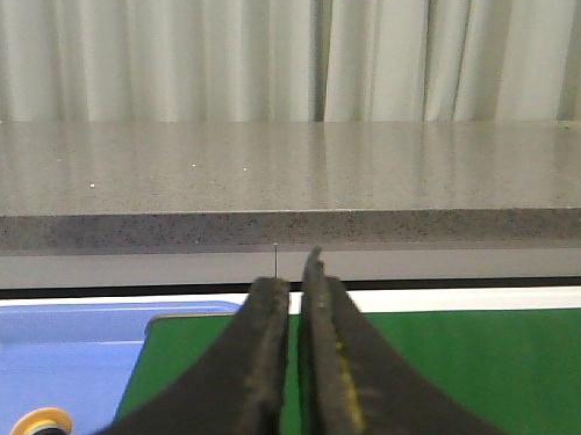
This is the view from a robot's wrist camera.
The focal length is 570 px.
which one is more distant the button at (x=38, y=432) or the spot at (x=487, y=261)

the spot at (x=487, y=261)

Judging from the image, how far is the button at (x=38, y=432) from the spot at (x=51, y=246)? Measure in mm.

around 275 mm

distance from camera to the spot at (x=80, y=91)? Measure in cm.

around 119.8 cm

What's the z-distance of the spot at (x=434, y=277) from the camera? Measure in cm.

around 64.5 cm

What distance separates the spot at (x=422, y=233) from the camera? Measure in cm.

around 62.3 cm

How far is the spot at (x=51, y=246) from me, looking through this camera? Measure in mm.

around 612 mm

